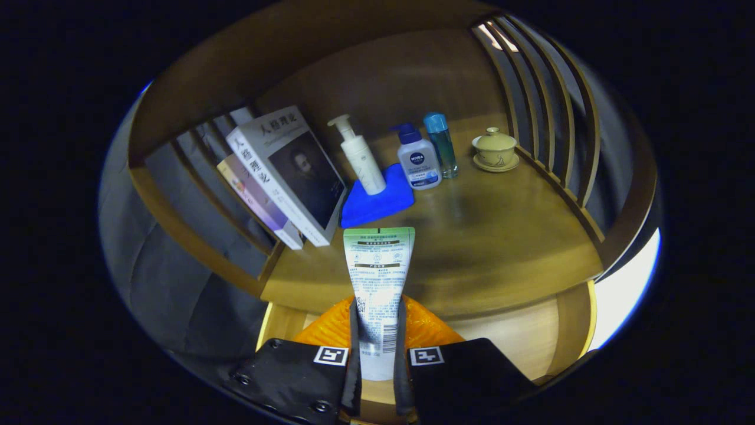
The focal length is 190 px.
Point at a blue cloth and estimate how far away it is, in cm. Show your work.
Position in the image: (365, 207)
Edge pixels: (342, 211), (407, 183)
Span in pixels = sqrt((407 - 342)^2 + (211 - 183)^2) = 71 px
Actual span ≈ 12.7 cm
Depth = focal length * actual span / span in pixels = 190 * 12.7 / 71 = 34.0 cm
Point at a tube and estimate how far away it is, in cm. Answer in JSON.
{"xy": [378, 248], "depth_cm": 13.3}
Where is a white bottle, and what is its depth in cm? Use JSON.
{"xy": [417, 158], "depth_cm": 28.1}
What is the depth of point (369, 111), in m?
0.325
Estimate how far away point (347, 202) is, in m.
0.346
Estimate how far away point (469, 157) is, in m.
0.354
